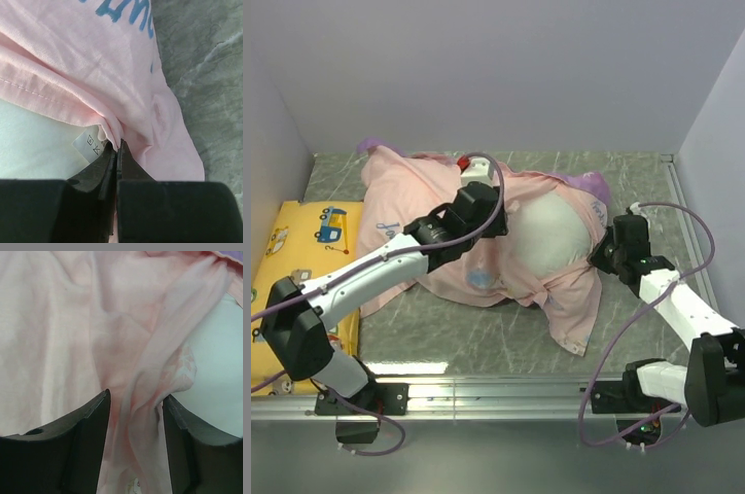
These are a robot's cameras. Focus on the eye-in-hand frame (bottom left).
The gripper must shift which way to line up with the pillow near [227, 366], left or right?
right
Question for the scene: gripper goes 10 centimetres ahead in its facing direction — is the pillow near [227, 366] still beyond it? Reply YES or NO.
NO
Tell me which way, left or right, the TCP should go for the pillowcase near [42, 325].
left
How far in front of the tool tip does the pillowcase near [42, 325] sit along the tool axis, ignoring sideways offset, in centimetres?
about 5.1 centimetres
